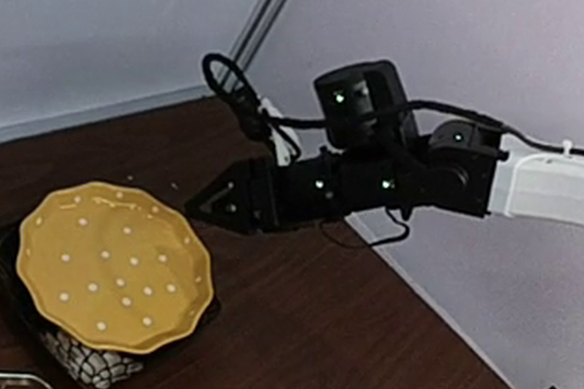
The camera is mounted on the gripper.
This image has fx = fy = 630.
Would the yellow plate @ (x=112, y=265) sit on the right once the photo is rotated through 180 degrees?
yes
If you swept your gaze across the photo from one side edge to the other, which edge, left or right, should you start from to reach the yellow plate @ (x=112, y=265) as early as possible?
left
